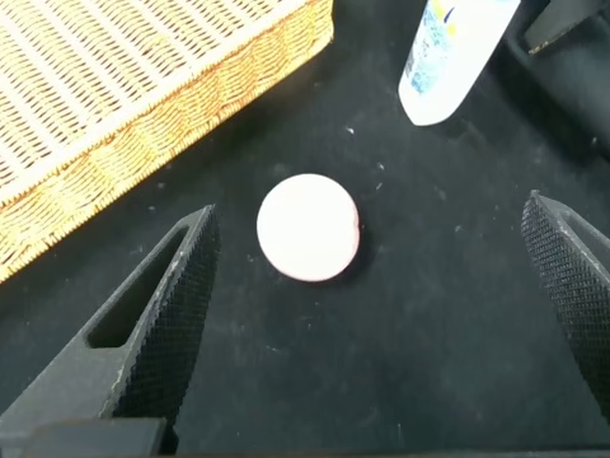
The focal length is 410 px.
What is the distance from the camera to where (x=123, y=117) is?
0.806 ft

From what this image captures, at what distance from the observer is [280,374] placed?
0.868ft

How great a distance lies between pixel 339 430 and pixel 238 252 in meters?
0.132

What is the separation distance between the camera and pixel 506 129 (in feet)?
1.041

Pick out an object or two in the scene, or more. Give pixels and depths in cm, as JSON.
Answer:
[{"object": "ball", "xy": [308, 227], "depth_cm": 25.7}]

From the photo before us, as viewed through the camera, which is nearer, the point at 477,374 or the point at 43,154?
the point at 43,154

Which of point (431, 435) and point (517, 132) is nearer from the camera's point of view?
point (431, 435)

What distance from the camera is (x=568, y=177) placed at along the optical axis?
12.03 inches

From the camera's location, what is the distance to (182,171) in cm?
30.8

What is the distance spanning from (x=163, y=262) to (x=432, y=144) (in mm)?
264

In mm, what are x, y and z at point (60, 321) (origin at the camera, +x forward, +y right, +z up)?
(276, -157, -59)

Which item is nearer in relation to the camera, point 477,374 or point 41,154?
point 41,154

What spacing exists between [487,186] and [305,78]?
167 millimetres

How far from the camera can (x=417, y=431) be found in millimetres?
251

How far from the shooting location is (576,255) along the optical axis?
9.1 centimetres

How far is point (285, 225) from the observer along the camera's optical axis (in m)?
0.258

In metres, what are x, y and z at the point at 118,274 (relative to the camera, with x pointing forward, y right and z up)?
(0.286, -0.124, -0.030)
